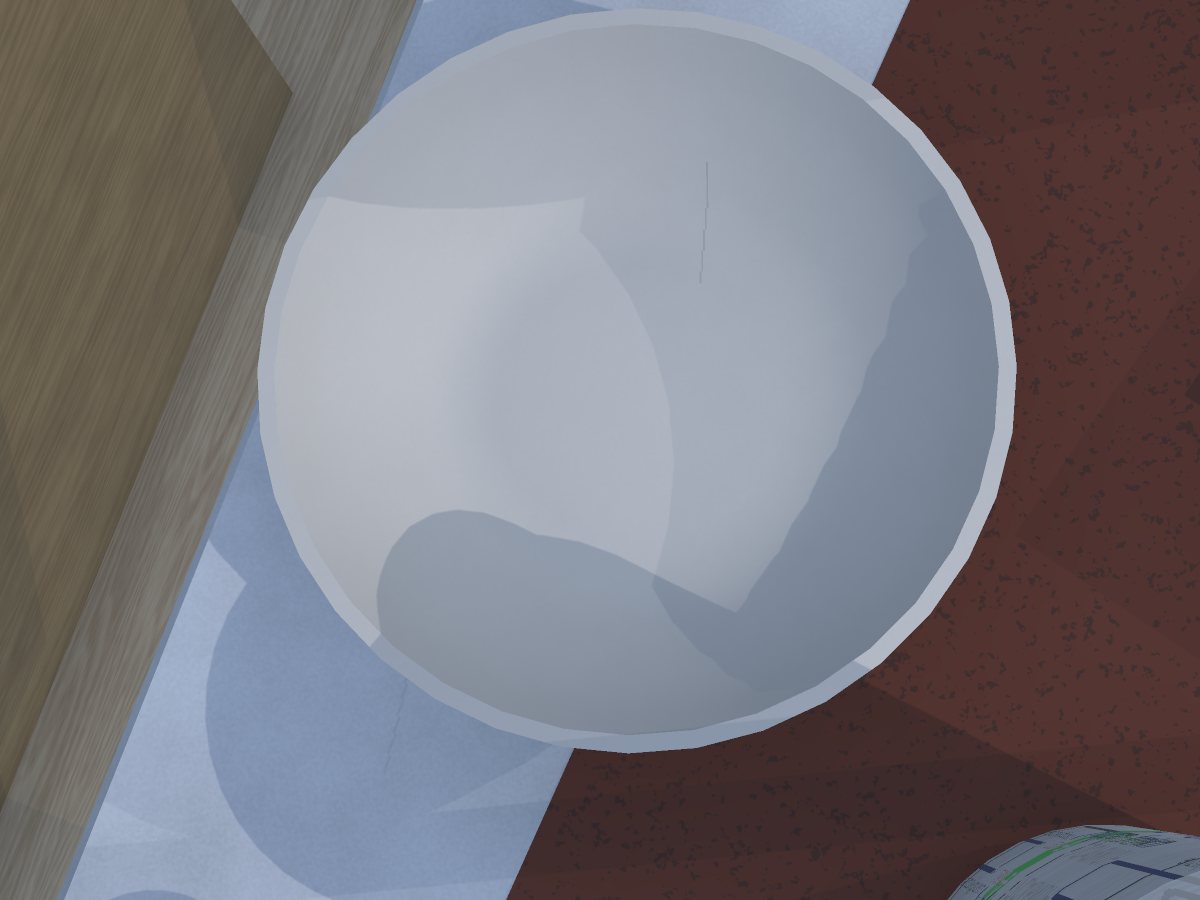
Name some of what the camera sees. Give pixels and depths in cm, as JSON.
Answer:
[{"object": "bowl", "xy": [636, 380], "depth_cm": 35.4}]

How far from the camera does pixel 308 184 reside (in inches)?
48.37

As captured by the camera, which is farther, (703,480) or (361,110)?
(361,110)

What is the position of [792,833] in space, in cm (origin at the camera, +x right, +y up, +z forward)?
(3.5, -7.0, 34.2)

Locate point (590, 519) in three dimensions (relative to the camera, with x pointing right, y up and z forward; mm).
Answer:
(-2, -13, 351)

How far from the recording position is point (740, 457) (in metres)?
0.351

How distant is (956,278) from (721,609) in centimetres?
7.2

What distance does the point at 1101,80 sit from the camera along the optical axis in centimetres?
36.2

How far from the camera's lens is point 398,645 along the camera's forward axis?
321 mm

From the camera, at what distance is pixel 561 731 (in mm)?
316

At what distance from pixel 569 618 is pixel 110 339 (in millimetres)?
802

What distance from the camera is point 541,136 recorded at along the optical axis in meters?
0.351

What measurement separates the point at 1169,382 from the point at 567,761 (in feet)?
0.434

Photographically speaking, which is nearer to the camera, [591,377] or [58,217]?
[591,377]

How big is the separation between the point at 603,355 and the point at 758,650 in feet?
0.211

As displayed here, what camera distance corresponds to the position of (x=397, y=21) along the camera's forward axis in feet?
4.078

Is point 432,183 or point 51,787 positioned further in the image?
point 51,787

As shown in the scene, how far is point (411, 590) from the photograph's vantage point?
0.335m
